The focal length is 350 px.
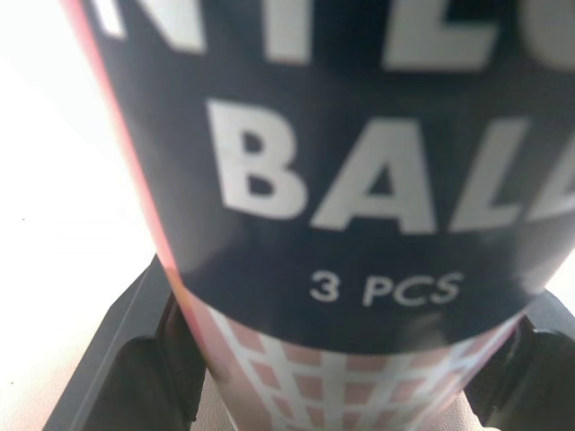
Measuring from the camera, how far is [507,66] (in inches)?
1.51

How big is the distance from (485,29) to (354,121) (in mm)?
16

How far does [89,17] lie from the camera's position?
4.4 centimetres

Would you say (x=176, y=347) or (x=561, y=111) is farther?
(x=176, y=347)

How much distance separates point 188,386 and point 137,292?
21mm

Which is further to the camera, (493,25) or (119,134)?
(119,134)

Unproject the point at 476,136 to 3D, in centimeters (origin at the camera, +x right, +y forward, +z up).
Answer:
(2.3, 4.2, 1.0)

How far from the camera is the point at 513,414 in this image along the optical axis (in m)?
0.062

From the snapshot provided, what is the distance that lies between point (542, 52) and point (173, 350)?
68mm

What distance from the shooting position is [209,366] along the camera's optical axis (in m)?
0.065

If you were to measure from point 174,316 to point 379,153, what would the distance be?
0.044 m

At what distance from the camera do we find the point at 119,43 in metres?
0.046

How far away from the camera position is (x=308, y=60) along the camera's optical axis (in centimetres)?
4.0

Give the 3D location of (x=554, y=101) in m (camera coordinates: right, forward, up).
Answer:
(0.031, 0.041, 0.013)

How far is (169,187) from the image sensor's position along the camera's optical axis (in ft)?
0.185

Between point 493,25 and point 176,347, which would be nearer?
point 493,25

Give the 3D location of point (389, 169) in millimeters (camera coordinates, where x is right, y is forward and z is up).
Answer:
(13, 44, 6)

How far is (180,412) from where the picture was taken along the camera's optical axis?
0.215ft

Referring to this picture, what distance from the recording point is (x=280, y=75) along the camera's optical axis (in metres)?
0.041

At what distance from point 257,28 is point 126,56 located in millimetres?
20
